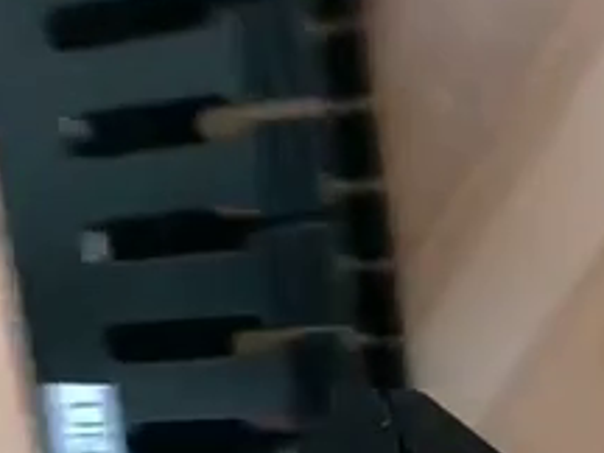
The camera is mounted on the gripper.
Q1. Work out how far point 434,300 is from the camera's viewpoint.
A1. 168 mm, roughly.

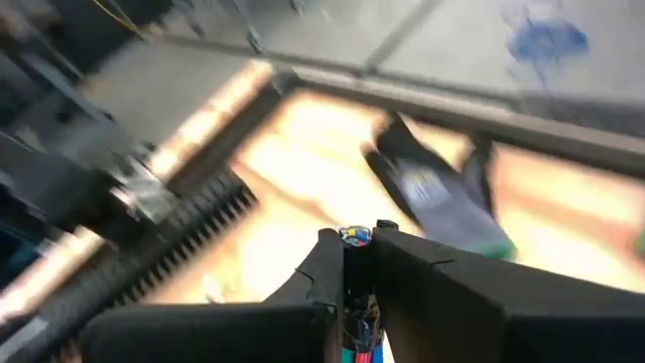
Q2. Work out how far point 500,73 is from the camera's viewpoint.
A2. 1606 mm, roughly.

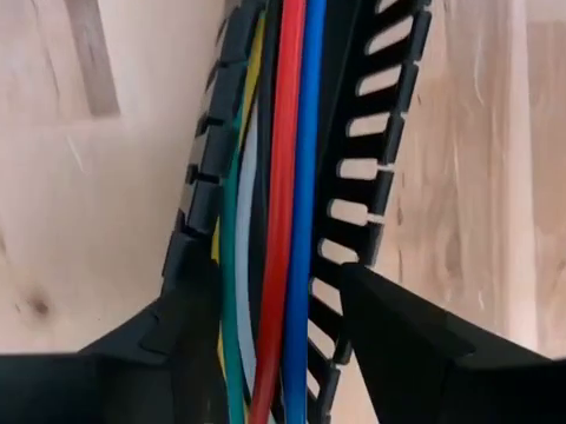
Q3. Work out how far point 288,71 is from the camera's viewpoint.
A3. 93 mm, roughly.

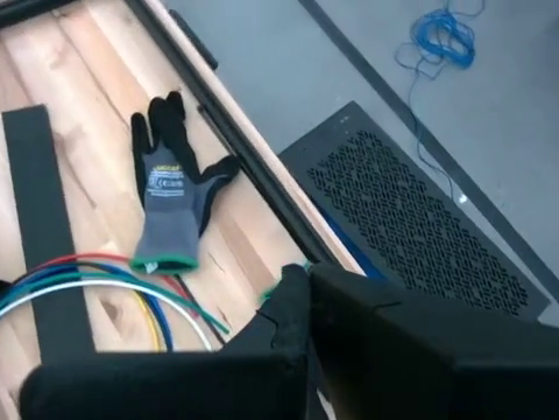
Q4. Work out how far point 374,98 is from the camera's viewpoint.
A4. 1598 mm, roughly.

